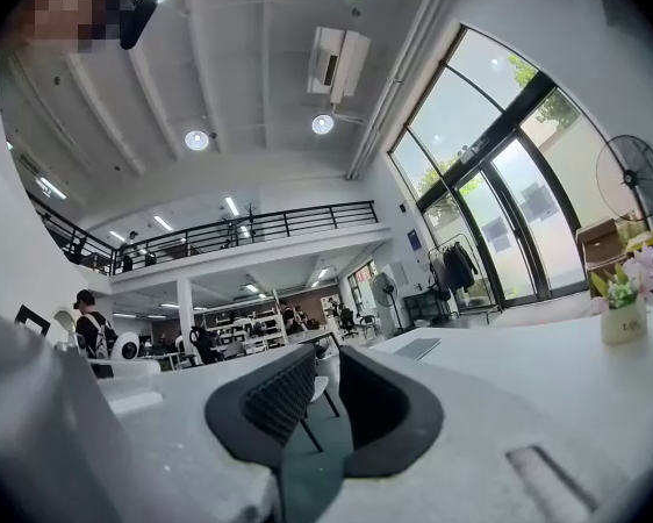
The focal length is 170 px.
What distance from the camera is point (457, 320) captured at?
290.4 cm

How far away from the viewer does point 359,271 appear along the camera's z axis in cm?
688.8

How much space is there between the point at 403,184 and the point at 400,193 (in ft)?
1.01

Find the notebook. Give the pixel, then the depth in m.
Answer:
[413,346], 0.720 m

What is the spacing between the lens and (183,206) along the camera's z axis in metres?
4.91

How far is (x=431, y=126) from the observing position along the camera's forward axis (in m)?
2.79

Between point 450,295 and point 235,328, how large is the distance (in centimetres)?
470.2

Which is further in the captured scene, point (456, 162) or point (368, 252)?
point (368, 252)

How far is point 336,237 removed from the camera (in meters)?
4.26

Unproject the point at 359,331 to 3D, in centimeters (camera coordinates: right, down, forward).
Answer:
(123.8, 263.7, 629.6)

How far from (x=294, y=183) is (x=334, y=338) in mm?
4395

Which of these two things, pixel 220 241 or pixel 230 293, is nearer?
pixel 220 241

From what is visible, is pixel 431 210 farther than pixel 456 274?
Yes

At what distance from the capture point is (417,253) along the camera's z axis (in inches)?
149.16

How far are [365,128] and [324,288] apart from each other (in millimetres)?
5928

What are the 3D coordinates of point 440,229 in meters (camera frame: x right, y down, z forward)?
(2.467, -0.683, 3.383)

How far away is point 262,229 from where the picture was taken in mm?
4264

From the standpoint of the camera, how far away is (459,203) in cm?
277.0
